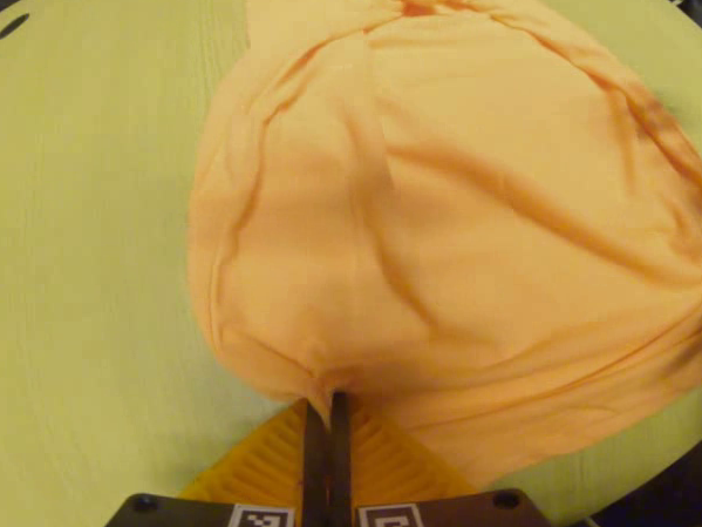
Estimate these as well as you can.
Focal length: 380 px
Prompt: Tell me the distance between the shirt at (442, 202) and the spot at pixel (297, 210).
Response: About 6.7 cm

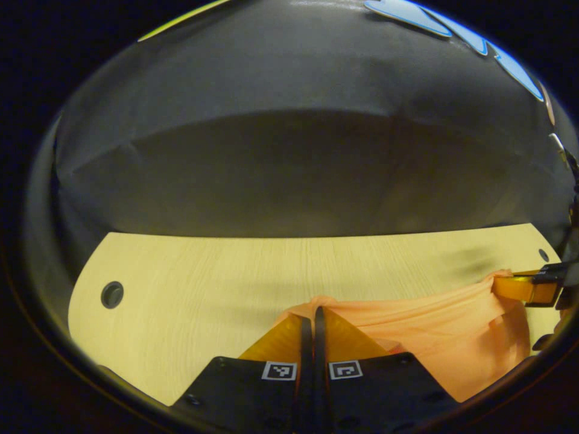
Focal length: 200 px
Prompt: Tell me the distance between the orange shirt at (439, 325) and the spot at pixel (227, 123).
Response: About 34.2 cm

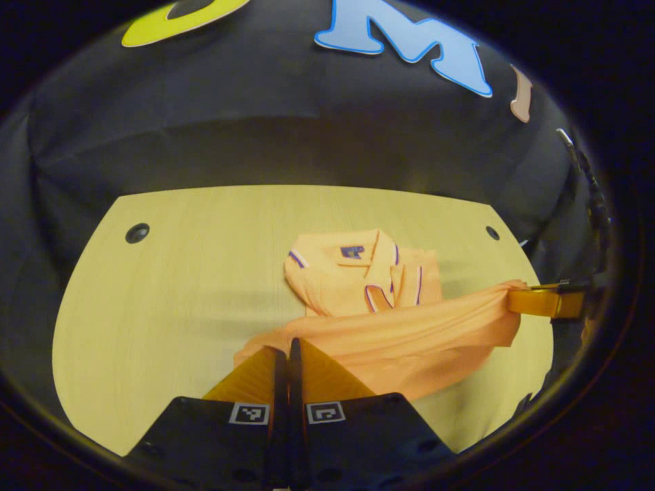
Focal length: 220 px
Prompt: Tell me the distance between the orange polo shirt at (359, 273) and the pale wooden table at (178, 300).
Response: About 29.2 cm

